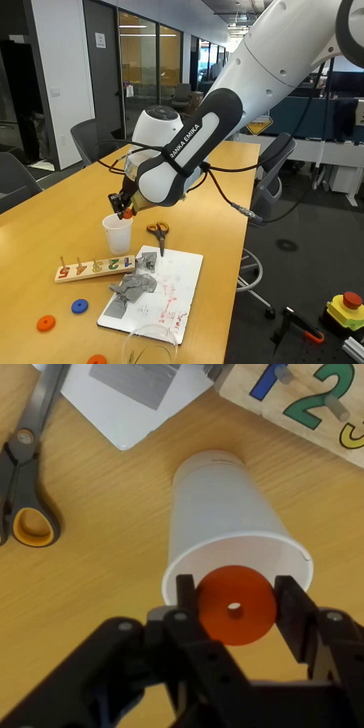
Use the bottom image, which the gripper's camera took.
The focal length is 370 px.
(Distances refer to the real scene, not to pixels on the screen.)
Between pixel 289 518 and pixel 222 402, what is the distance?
129 mm

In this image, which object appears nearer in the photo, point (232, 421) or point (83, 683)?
point (83, 683)

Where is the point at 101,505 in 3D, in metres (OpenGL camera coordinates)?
(-0.067, 0.033, -0.305)

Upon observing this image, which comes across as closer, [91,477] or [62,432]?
[62,432]

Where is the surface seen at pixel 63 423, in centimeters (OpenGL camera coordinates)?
(-8.2, 8.4, -25.2)

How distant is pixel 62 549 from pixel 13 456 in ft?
0.34

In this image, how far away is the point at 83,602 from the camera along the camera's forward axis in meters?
0.39

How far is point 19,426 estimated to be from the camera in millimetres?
242

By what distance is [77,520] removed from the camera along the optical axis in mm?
313

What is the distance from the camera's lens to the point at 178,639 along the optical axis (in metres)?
0.11

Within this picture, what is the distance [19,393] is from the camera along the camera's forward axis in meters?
0.23

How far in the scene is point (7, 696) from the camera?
53.2 cm

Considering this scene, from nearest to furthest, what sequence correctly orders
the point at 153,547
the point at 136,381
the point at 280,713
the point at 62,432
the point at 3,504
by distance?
the point at 280,713 < the point at 136,381 < the point at 62,432 < the point at 3,504 < the point at 153,547

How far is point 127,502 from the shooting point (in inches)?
11.99

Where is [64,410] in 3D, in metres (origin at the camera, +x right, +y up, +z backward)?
(-0.079, 0.091, -0.246)

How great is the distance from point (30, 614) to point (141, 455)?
23.4 cm

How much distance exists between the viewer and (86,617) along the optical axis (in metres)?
0.41

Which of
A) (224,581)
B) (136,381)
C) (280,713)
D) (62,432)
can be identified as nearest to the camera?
(280,713)

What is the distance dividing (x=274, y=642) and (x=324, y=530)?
193 mm

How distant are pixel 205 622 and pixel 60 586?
0.24 m

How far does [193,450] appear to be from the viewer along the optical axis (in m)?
0.28

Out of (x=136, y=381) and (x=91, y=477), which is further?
(x=91, y=477)

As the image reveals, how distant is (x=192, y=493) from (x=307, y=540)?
6.74 inches
